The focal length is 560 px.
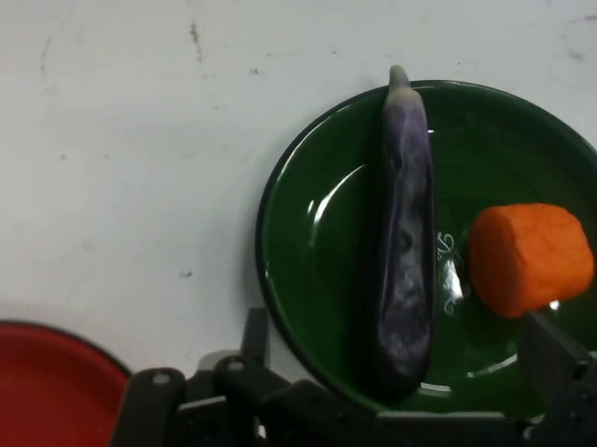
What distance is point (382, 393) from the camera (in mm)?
311

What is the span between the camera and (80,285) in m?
0.351

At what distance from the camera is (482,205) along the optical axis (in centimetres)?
36.7

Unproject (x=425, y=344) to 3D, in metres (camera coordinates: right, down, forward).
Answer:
(0.067, 0.064, 0.298)

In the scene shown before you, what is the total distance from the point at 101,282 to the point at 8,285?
5.6cm

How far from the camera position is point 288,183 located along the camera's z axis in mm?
348

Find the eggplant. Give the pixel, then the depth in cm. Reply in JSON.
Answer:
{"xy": [406, 242], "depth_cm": 31.3}

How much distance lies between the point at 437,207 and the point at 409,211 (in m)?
0.054

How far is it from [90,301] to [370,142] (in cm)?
20.4

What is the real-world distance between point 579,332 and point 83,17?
40.8cm

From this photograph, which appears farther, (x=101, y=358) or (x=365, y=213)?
(x=365, y=213)

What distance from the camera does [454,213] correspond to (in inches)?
14.32

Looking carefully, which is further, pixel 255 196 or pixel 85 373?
pixel 255 196

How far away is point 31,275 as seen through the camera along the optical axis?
0.354 meters

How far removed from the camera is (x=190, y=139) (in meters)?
0.391

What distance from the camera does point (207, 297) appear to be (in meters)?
0.346

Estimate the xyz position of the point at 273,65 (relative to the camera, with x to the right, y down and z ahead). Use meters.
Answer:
(-0.019, -0.116, 0.415)

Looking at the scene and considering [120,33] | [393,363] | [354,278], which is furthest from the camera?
[120,33]
